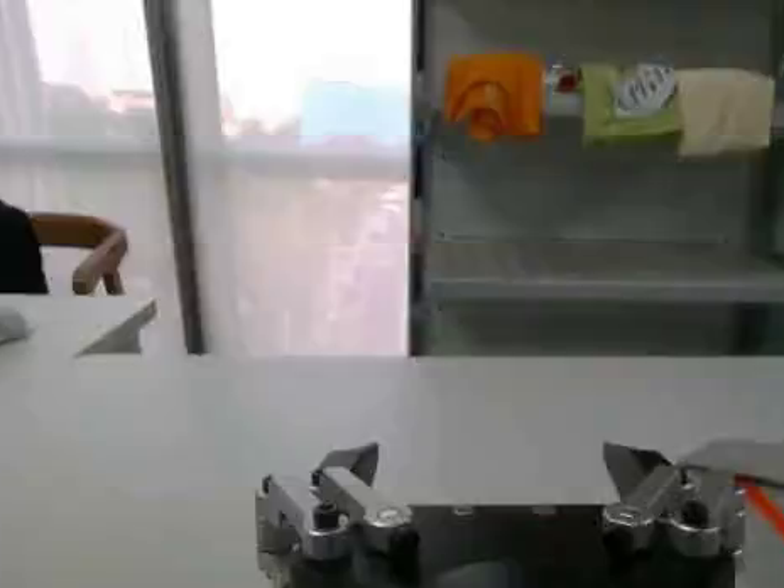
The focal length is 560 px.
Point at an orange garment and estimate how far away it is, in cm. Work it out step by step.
Location: (494, 80)
Opposite edges: (445, 97), (541, 97)
Span in the image = 541 - 445 = 96 px
True span ≈ 18.0 cm
Distance from the camera = focal length * true span / span in the image = 560 * 18.0 / 96 = 105.0 cm
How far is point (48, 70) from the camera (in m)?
1.556
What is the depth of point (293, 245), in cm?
169.4
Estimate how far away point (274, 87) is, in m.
1.561
